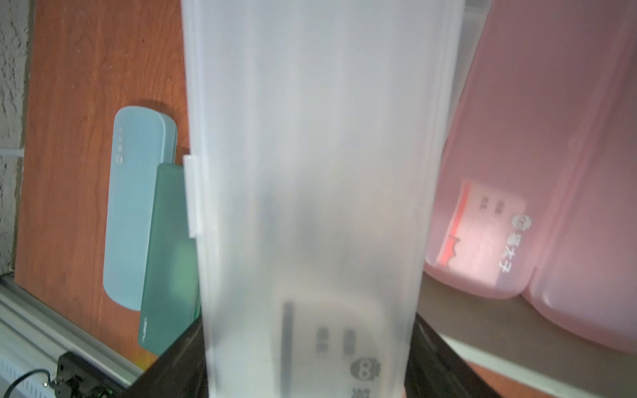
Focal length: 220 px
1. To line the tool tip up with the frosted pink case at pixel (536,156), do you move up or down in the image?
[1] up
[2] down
1
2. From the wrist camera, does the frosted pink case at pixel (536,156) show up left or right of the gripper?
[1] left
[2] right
2
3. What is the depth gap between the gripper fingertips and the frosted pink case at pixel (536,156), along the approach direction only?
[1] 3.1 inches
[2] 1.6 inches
1
